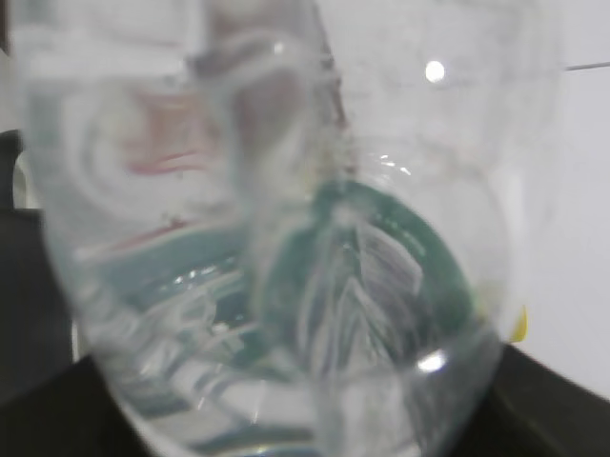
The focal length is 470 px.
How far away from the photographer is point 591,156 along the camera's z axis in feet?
0.876

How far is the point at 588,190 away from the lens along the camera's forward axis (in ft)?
0.871
